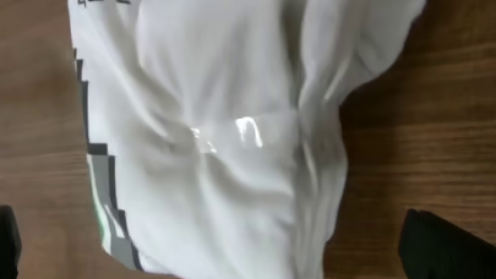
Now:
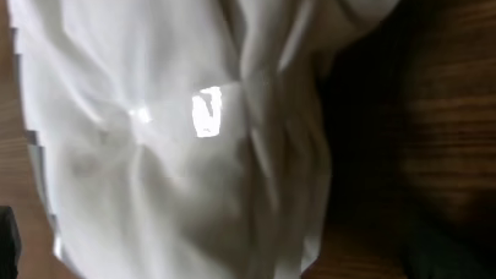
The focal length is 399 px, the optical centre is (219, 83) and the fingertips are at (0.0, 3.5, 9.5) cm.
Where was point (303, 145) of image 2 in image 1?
[331, 153]
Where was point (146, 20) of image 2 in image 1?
[228, 63]
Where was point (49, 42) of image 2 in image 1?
[125, 73]
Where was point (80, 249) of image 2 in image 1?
[151, 234]
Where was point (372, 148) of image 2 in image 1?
[370, 158]
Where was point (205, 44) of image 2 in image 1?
[276, 83]
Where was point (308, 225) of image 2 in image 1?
[331, 211]
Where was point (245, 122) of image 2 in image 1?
[299, 137]
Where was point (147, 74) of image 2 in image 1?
[223, 101]
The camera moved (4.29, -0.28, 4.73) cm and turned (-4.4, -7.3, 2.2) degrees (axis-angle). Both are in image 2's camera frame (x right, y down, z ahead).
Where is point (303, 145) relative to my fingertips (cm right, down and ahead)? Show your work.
Match in image 1: (331, 153)
Lens distortion: small
Corrected for the turn = (331, 153) rotated by (4.4, 7.3, -2.2) degrees = (389, 119)
Disparity in x = 389 - 303 = 86 px
Pixels from centre = 389 - 219 = 170 px
Depth = (focal length × move right - pixels from centre × move ahead) / disparity = (399 × 4.29 - 170 × 4.73) / 86 = (1711.71 - 804.1) / 86 = 907.61 / 86 = 10.6 cm
Right of the camera = (x - centre x) × depth / focal length = (303 - 219) × 10.6 / 399 = 2.2 cm
Down from the camera = (y - centre y) × depth / focal length = (145 - 83) × 10.6 / 399 = 1.6 cm
From the fingertips = (right, down, depth) - fingertips = (2.2, 1.6, 10.6) - (0.0, 3.5, 9.5) = (2.2, -1.9, 1.1) cm
Between the fingers? no
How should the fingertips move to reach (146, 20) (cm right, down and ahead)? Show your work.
Match in image 1: (228, 63)
Lens distortion: small
Corrected for the turn = (228, 63) rotated by (4.4, 7.3, -2.2) degrees = (278, 30)
Disparity in x = 278 - 146 = 132 px
Pixels from centre = 278 - 219 = 59 px
Depth = (focal length × move right - pixels from centre × move ahead) / disparity = (399 × 4.29 - 59 × 4.73) / 132 = (1711.71 - 279.07) / 132 = 1432.64 / 132 = 10.9 cm
Right of the camera = (x - centre x) × depth / focal length = (146 - 219) × 10.9 / 399 = -2.0 cm
Down from the camera = (y - centre y) × depth / focal length = (20 - 83) × 10.9 / 399 = -1.7 cm
From the fingertips = (right, down, depth) - fingertips = (-2.0, -1.7, 10.9) - (0.0, 3.5, 9.5) = (-2.0, -5.2, 1.4) cm
Between the fingers? no
